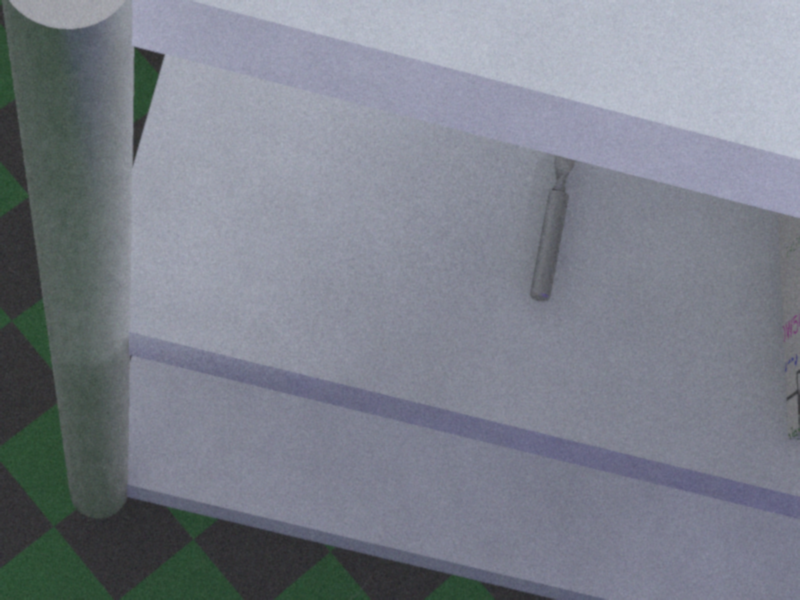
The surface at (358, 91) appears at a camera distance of 248 mm.
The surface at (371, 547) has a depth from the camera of 538 mm.
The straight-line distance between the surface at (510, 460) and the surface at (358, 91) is 312 mm.
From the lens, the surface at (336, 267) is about 391 mm away.
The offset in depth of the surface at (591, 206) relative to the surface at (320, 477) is -131 mm.
